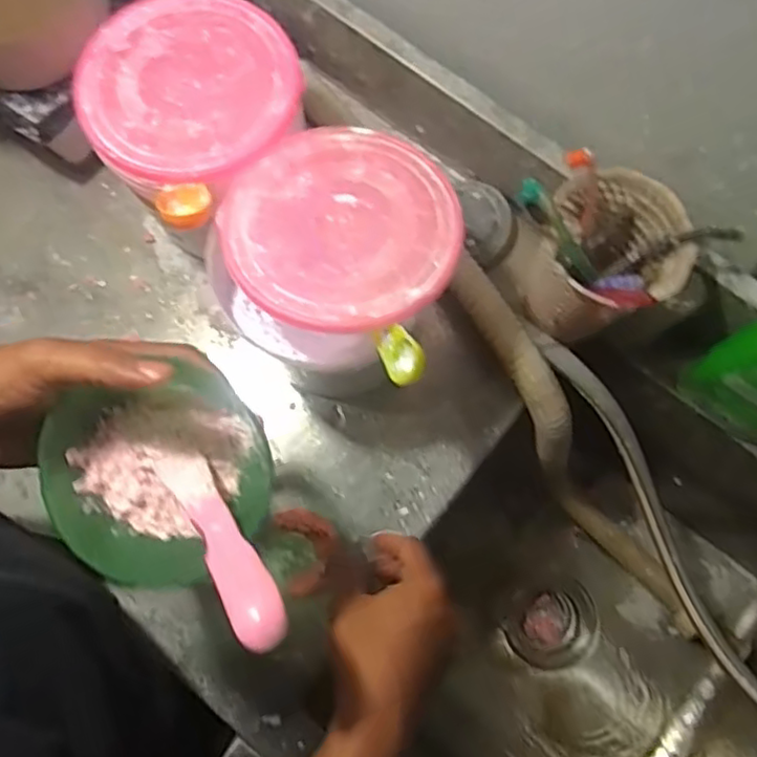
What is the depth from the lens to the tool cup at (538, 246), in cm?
55.0
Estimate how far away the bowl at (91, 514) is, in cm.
39.0
